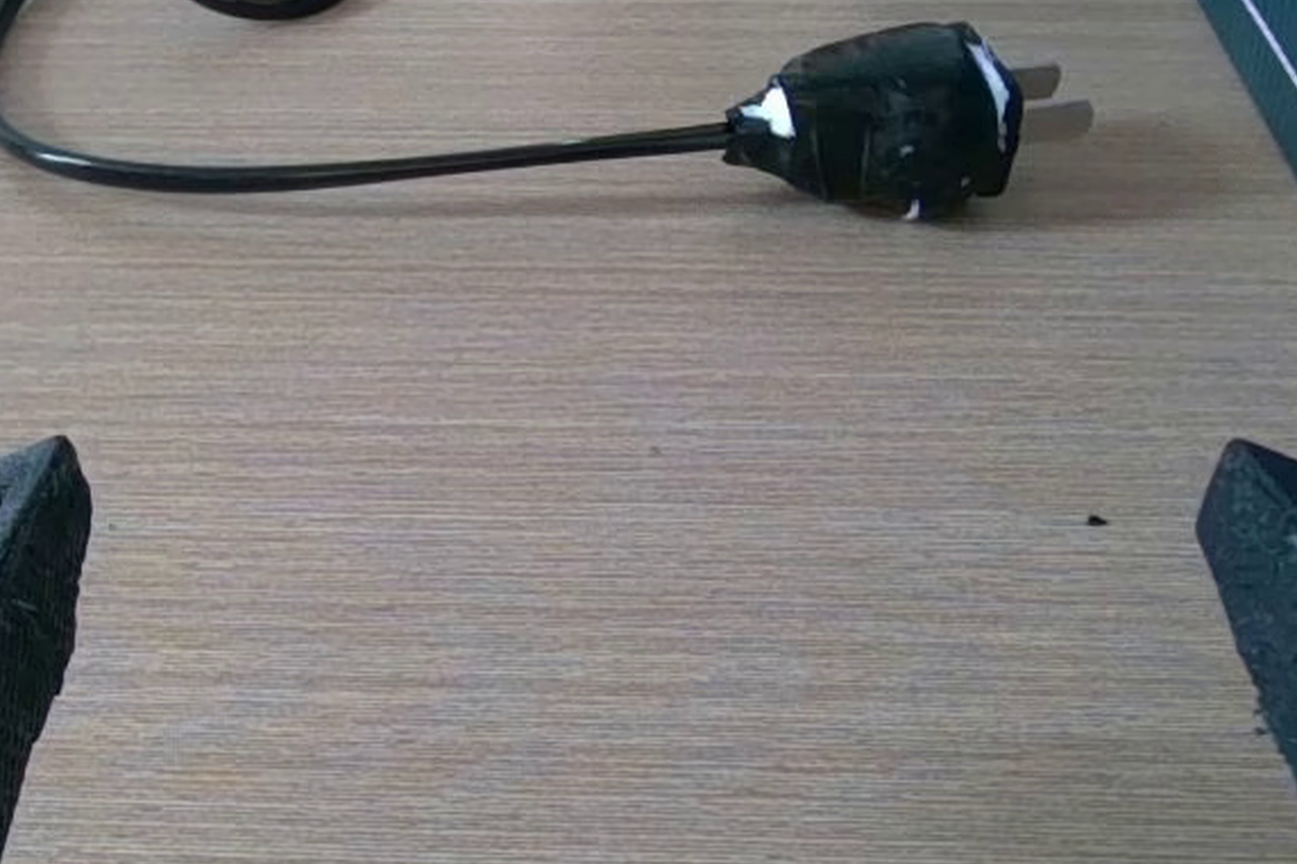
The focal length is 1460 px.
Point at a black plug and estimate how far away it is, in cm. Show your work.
Position in the image: (883, 121)
Endpoints: (731, 121), (1089, 121)
Size in pixels = 1089 - 731 = 358 px
Actual size: about 5.9 cm
Distance from the camera = focal length * actual size / size in pixels = 1460 * 5.9 / 358 = 24.1 cm
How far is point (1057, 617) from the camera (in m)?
0.179
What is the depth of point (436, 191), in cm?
25.1
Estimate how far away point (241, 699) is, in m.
0.177
